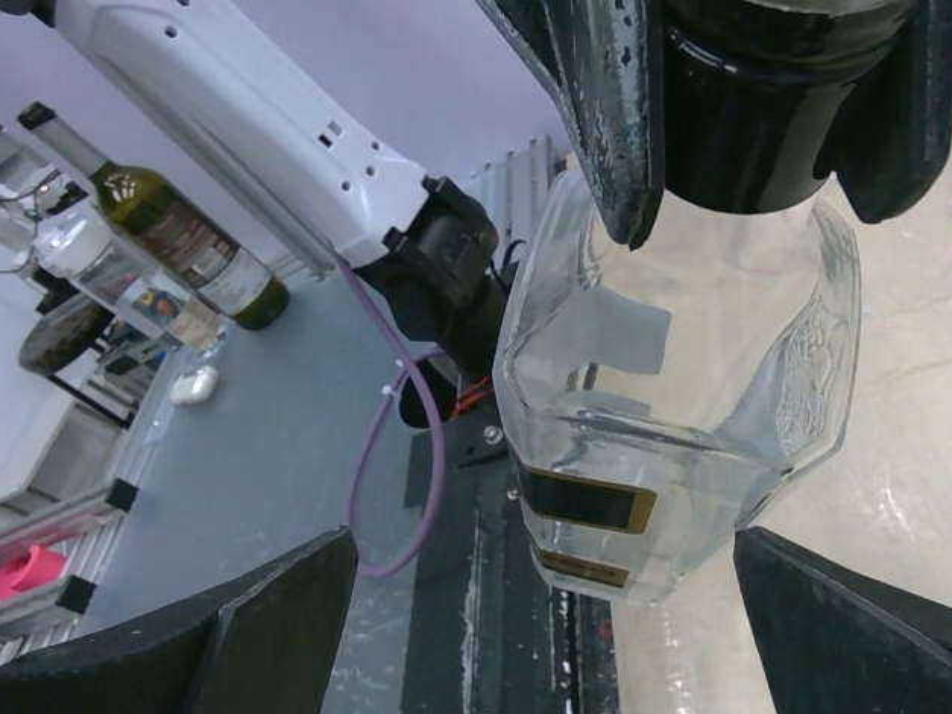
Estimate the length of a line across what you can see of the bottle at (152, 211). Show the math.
Real span ≈ 6.7 cm
Opposite edges: (130, 239), (172, 187)
Span in pixels = √((172 - 130)² + (239 - 187)²) = 67 px
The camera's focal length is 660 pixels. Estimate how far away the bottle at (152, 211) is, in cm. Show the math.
Distance = focal length · real span / span in pixels = 660 · 6.7 / 67 = 66.0 cm
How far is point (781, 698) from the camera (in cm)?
11.6
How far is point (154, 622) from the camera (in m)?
0.086
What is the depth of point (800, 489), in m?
0.347
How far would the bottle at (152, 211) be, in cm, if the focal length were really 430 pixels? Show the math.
Distance = focal length · real span / span in pixels = 430 · 6.7 / 67 = 43.0 cm
